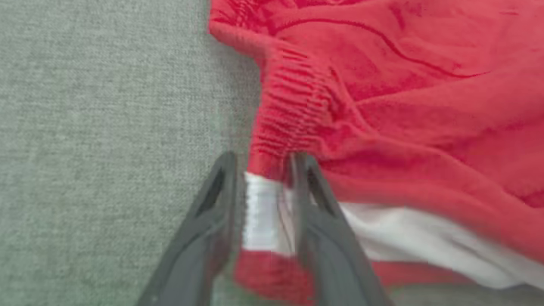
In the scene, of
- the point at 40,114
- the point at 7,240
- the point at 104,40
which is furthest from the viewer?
the point at 104,40

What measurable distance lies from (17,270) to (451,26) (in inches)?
8.23

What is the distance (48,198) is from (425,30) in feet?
0.561

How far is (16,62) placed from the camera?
0.128m

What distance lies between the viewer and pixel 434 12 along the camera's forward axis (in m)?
0.184

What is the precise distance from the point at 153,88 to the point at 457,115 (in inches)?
4.46

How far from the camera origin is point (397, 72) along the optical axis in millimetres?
153

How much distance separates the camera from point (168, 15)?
0.160m

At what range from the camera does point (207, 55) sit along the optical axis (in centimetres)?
15.1

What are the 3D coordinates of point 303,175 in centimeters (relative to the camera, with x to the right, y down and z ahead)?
(0.8, 0.6, 9.5)

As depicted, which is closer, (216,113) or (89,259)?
(89,259)

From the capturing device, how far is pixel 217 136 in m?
0.130

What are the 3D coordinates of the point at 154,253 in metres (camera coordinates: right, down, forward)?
(-0.034, 0.030, 0.106)

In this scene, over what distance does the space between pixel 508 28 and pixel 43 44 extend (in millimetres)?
228

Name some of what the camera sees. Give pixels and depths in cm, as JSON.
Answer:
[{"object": "garment", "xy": [455, 91], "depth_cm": 14.1}]

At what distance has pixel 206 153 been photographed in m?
0.126

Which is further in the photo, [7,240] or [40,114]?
[40,114]

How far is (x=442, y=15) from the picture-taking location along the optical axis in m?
0.189
